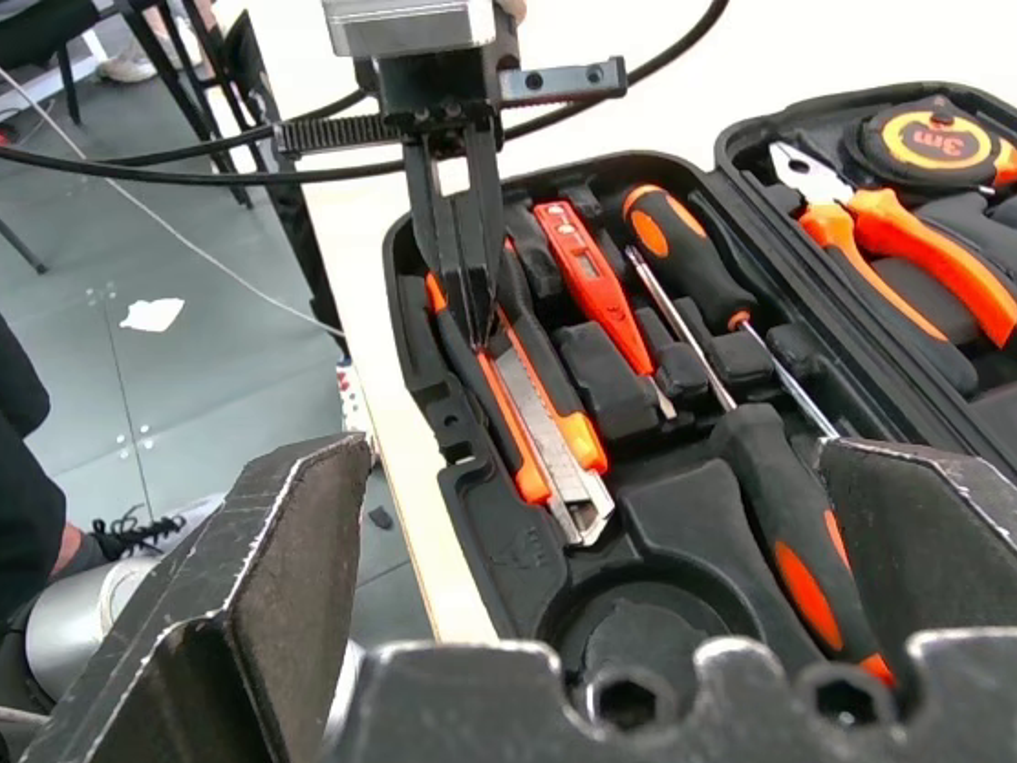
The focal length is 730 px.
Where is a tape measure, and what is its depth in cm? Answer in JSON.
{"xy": [924, 145], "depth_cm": 30.6}
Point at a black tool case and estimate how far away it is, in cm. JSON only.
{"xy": [675, 575], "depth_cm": 20.3}
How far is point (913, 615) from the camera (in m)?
0.08
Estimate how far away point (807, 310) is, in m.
0.25
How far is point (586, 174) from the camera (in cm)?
31.8
